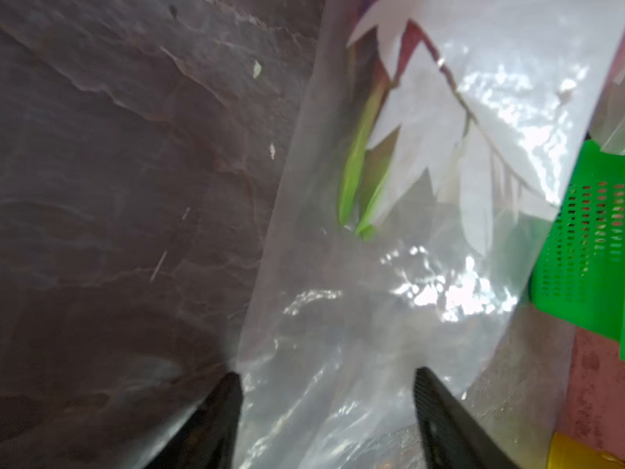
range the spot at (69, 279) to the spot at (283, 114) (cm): 8.8
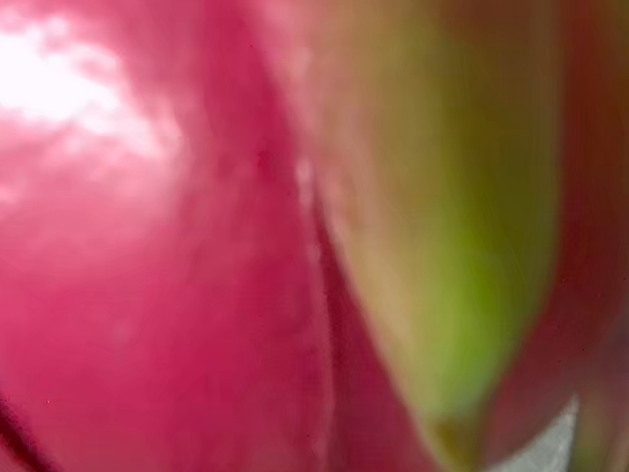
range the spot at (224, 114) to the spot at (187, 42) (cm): 0.6
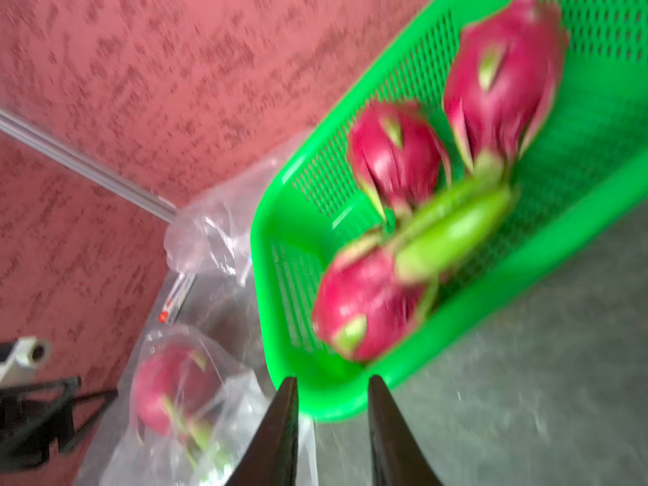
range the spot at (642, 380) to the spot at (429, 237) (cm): 14.1
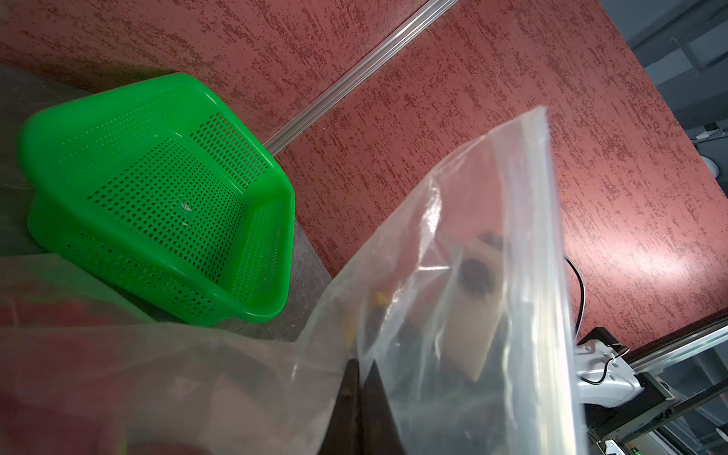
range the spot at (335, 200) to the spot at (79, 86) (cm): 54.5
